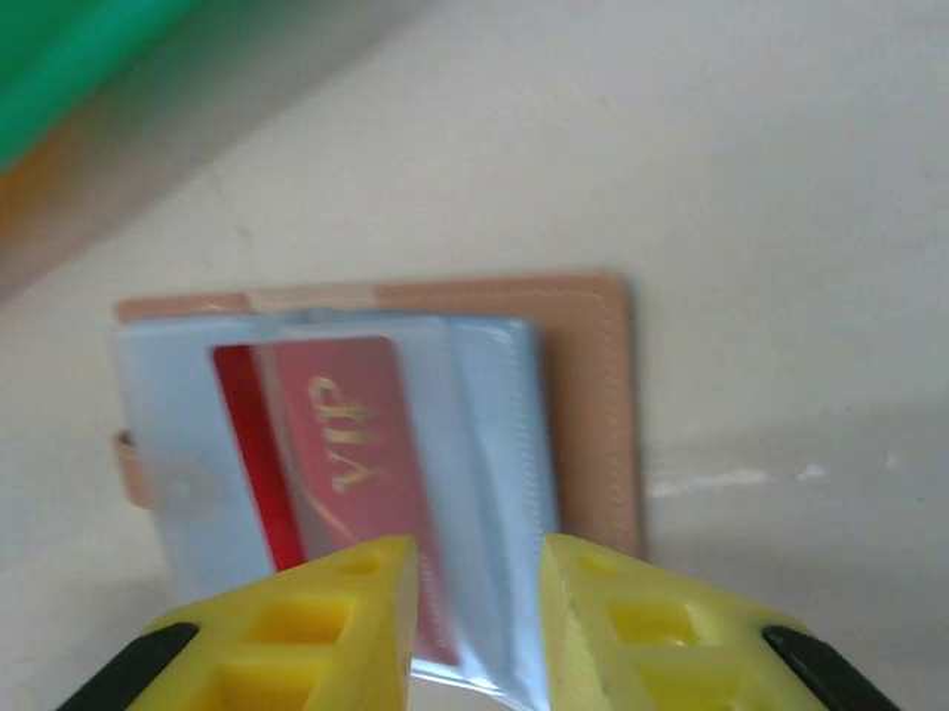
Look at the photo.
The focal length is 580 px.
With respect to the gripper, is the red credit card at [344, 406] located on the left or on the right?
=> left
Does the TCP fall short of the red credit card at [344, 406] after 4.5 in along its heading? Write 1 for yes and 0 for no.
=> 0
